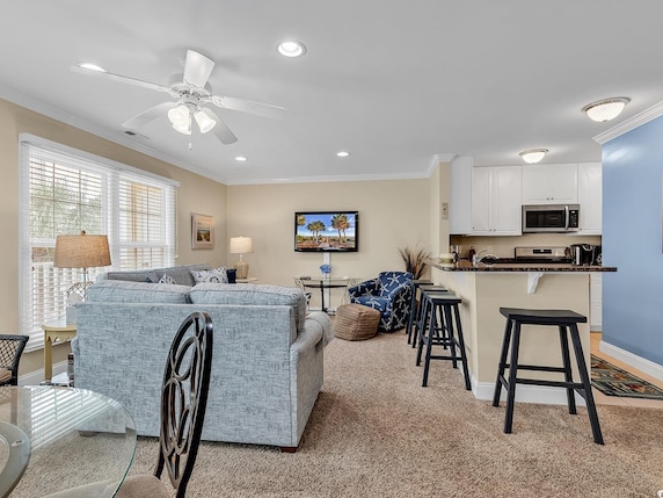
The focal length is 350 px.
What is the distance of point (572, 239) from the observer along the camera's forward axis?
5420 mm

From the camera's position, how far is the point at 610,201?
380cm

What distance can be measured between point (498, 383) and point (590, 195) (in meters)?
3.93

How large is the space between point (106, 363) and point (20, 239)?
1.58 m

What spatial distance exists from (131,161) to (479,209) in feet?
15.5

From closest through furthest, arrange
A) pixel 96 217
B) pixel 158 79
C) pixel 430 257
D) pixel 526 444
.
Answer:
pixel 526 444, pixel 158 79, pixel 96 217, pixel 430 257

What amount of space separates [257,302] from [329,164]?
3474mm

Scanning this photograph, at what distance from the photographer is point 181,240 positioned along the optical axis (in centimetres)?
493

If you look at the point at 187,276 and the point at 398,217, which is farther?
the point at 398,217

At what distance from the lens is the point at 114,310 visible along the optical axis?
2035mm

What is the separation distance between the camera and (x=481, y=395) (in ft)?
8.89

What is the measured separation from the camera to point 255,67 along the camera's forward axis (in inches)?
92.4

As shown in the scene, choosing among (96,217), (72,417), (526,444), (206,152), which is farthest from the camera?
(206,152)

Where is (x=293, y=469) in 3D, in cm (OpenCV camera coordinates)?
(-20, 114, 182)

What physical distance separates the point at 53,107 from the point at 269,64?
2.14m

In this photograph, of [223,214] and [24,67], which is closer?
[24,67]

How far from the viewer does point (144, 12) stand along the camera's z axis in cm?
178

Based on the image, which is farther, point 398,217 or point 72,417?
point 398,217

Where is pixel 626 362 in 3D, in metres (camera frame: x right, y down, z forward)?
(2.87, 1.11, 3.52)

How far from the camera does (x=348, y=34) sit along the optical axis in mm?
2003

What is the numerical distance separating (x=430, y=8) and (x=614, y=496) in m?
2.49

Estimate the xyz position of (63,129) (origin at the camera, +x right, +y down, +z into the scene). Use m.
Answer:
(-2.47, -1.10, 3.16)

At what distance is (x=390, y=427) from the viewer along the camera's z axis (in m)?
2.25
